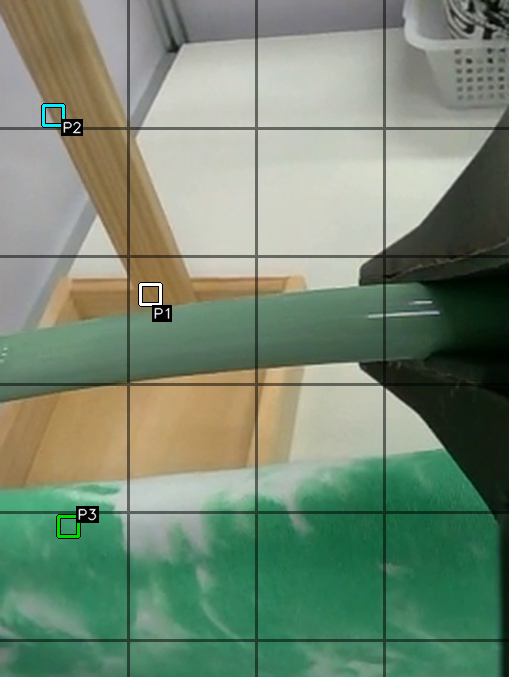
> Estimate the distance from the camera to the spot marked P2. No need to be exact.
19in
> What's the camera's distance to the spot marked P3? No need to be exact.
7in
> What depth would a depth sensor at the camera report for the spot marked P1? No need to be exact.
25in
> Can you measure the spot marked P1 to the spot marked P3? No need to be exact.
18in
